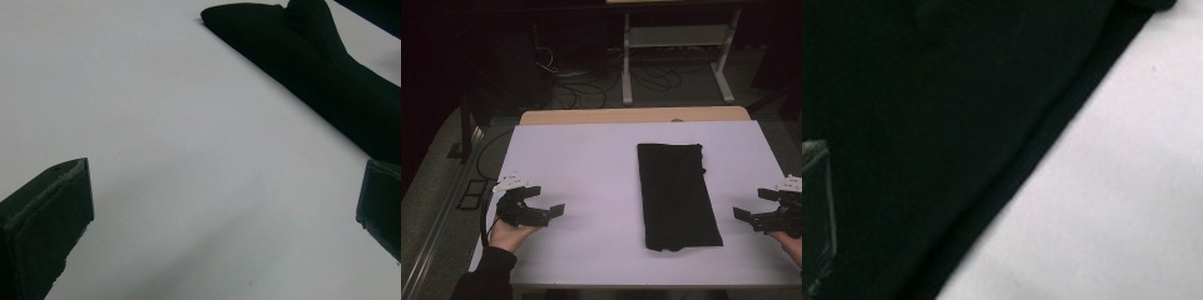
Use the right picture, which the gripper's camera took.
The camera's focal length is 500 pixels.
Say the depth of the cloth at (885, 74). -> 23.0cm
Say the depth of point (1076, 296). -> 16.3cm
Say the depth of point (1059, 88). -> 20.7cm
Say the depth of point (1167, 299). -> 15.7cm
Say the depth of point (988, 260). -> 17.6cm
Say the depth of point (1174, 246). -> 16.5cm
